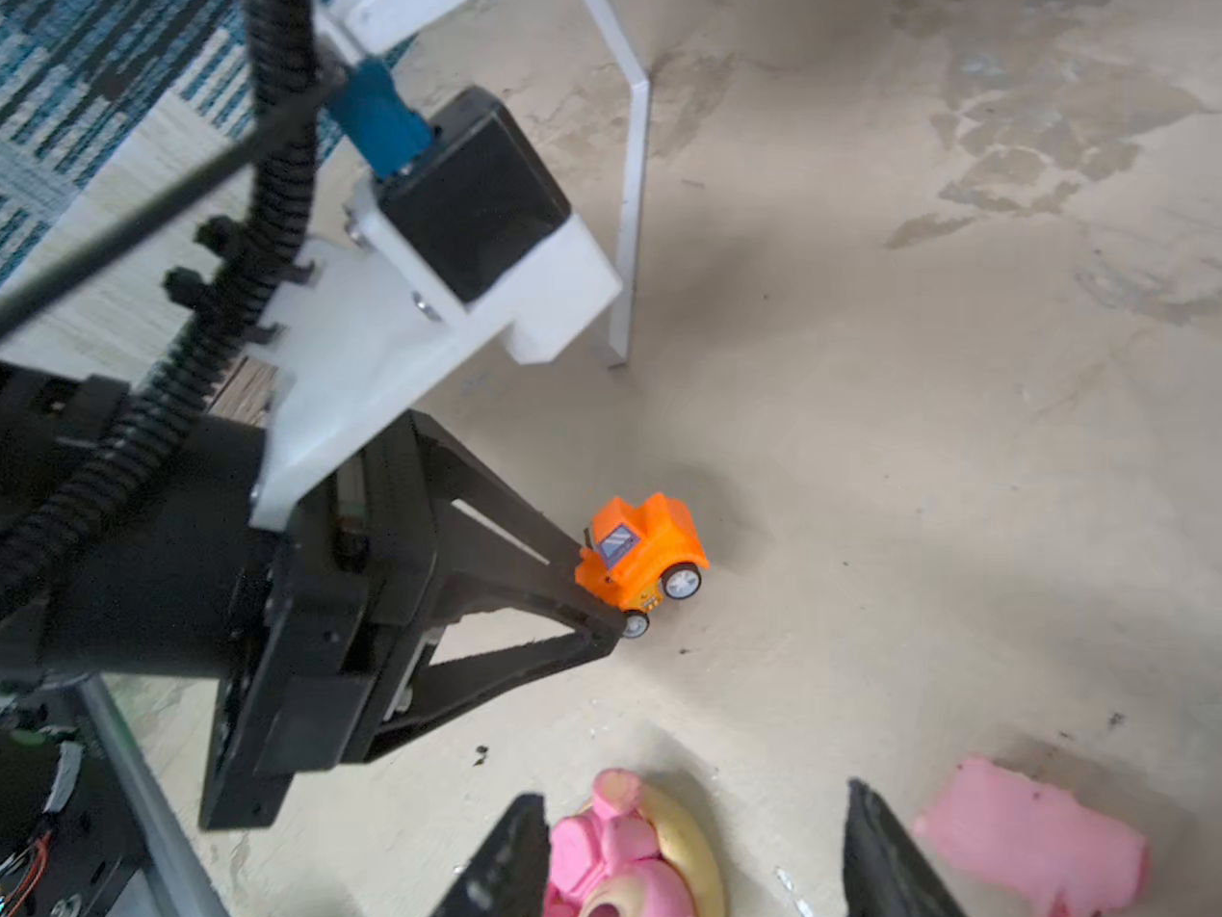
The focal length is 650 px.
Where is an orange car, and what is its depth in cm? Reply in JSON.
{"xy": [644, 561], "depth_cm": 20.6}
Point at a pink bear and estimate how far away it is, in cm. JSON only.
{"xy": [619, 898], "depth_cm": 17.8}
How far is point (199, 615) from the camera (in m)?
0.135
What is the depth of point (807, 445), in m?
0.253
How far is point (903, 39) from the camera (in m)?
0.325
